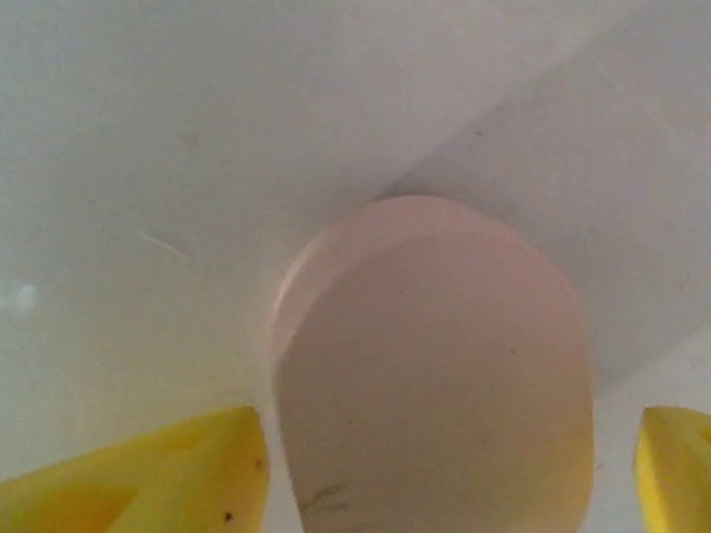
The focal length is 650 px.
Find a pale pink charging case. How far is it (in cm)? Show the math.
Location: (428, 379)
Opposite edges: (274, 393), (593, 393)
Span in pixels = 593 - 274 = 319 px
True span: about 3.9 cm
Distance from the camera = focal length * true span / span in pixels = 650 * 3.9 / 319 = 7.9 cm
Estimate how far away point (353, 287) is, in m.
0.074
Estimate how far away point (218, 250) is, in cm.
9.2
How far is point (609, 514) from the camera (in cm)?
12.9
